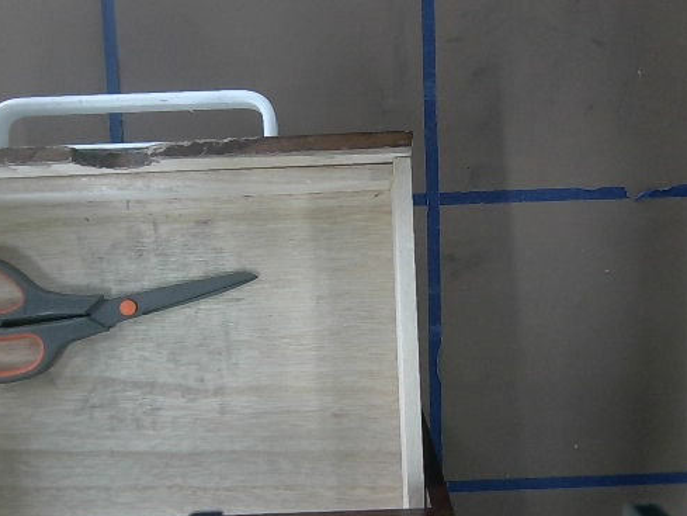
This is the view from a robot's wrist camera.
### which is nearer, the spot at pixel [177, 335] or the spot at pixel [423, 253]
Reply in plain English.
The spot at pixel [177, 335].

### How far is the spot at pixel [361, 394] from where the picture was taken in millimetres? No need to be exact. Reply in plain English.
I'd say 407 millimeters.

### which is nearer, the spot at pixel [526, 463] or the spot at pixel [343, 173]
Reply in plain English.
the spot at pixel [343, 173]

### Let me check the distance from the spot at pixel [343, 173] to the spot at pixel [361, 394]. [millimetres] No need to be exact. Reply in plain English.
It comes to 138 millimeters.

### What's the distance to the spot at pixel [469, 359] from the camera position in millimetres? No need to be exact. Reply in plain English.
About 519 millimeters from the camera.

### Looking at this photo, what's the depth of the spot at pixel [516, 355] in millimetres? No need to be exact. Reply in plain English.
I'd estimate 517 millimeters.

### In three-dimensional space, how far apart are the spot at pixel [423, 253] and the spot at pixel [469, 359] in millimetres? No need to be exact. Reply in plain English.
They're about 94 millimeters apart.

